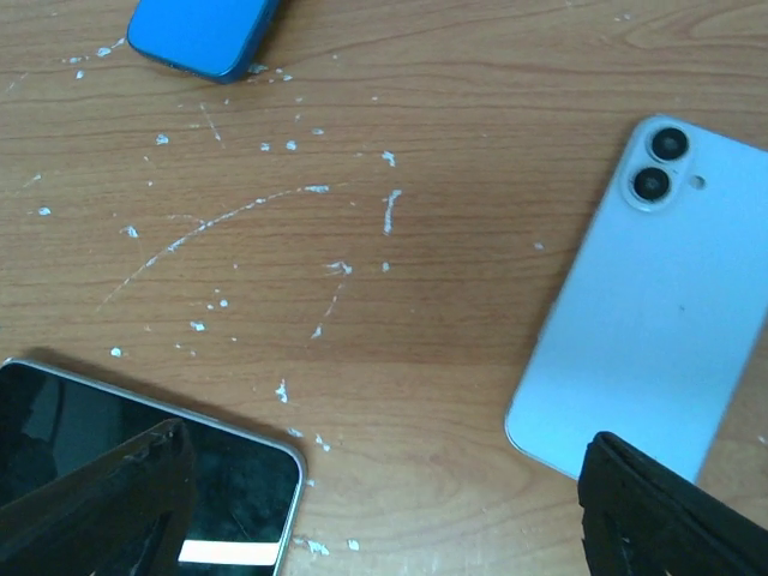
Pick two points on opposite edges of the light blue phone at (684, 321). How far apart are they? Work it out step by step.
Actual size ≈ 7.1 cm
Opposite edges: (570, 271), (751, 350)
Apparent size = √((751 − 570)² + (350 − 271)²) = 197 px
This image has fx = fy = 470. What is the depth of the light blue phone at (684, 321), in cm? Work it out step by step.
Distance = focal length × actual size ÷ apparent size = 470 × 7.1 ÷ 197 = 16.9 cm
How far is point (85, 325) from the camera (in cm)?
21.5
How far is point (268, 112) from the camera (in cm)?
21.8
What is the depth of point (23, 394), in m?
0.205
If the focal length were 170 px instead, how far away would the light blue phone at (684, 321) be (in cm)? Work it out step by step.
Distance = focal length × actual size ÷ apparent size = 170 × 7.1 ÷ 197 = 6.1 cm
